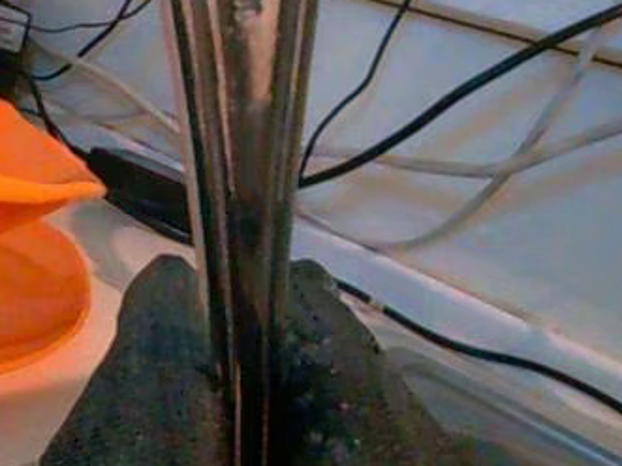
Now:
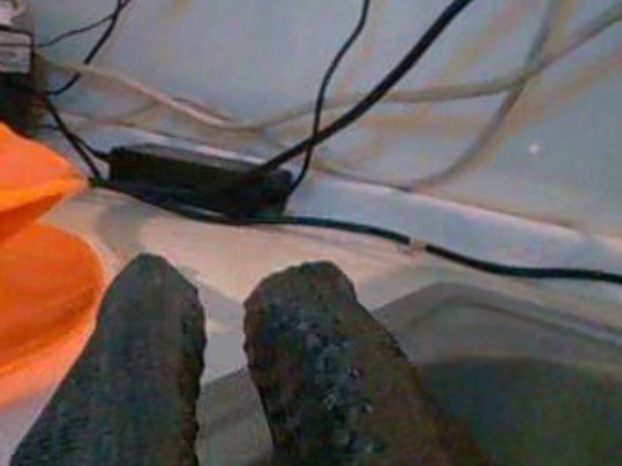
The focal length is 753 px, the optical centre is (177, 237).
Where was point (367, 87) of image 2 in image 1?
[361, 143]
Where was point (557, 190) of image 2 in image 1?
[516, 280]
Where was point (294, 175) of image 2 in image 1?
hidden
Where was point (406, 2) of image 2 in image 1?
[411, 72]
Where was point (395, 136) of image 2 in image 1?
[374, 196]
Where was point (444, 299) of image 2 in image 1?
[400, 365]
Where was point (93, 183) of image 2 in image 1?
hidden
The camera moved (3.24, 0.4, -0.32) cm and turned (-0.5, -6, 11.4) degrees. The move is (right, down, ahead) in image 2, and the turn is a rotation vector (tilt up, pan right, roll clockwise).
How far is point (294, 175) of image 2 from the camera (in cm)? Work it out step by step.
In image 1: hidden, so can't triangulate
Depth by eye ~ 53.1 cm
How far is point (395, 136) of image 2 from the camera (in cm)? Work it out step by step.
In image 1: (374, 196)
Lens distortion: small
Corrected for the turn = (374, 196) rotated by (0.5, 6, -11.4) degrees = (447, 141)
Parallax in x = 447 - 395 = 52 px
Pixels from centre = 447 - 177 = 270 px
Depth = (focal length * move right - pixels from centre * move ahead) / parallax = (753 * 3.24 - 270 * (-0.32)) / 52 = (2439.72 - (-86.4)) / 52 = 2526.12 / 52 = 48.6 cm
